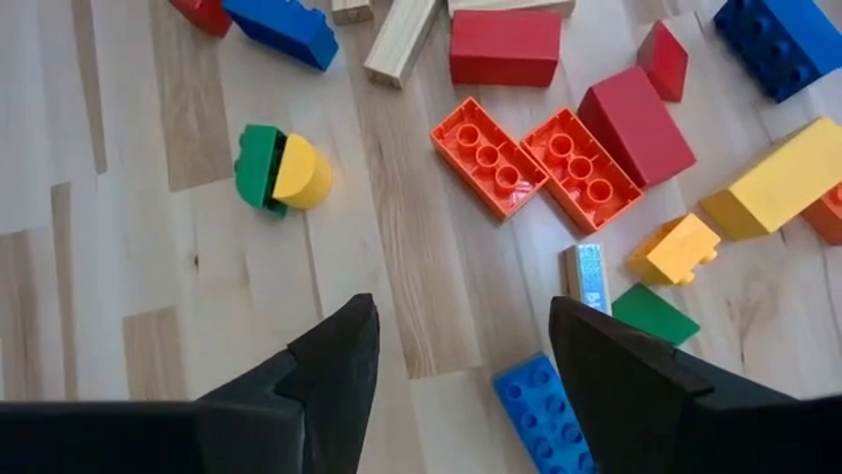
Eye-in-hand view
Cam-frame end effector up/down to face the small red block @ <504, 40>:
up
Up/down to aim the gripper at the blue block @ <528, 386> (camera frame):
down
tip-to-small orange block @ <492, 163> offset:
right by 26 mm, then up by 11 mm, then forward by 150 mm
left/right shift for the small red block @ <504, 40>:
right by 31 mm
L/R of the blue block @ <528, 386> w.r.t. gripper:
right
